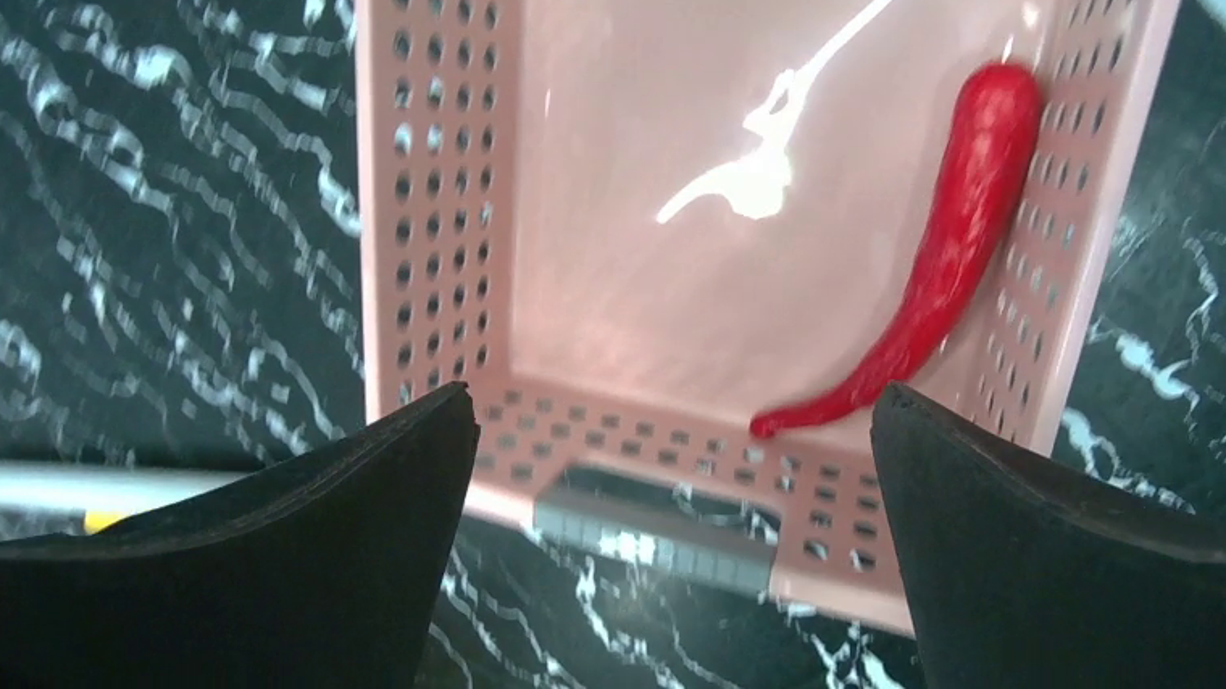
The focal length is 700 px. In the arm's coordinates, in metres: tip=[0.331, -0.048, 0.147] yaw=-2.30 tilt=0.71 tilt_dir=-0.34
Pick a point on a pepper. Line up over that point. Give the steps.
Pepper: at (999, 104)
Where the gripper would land: (777, 284)
Error right in the image ≈ 0.071 m
Error up in the image ≈ 0.065 m
Image right, in the arm's axes = (cos(yaw), sin(yaw)) = (cos(-2.30), sin(-2.30)) = (-0.666, -0.746)
Image up, in the arm's axes = (-sin(yaw), cos(yaw)) = (0.746, -0.666)
Move = error right * image right + error up * image up = 0.071 * (-0.666, -0.746) + 0.065 * (0.746, -0.666) = (0.001, -0.096) m
Goal = tip + move = (0.331, -0.048) + (0.001, -0.096) = (0.332, -0.144) m
Length of the move = sqrt(0.001^2 + (-0.096)^2) = 0.096 m
Lined up before the move (within 0.02 m)? 0.096 >= 0.02, so no
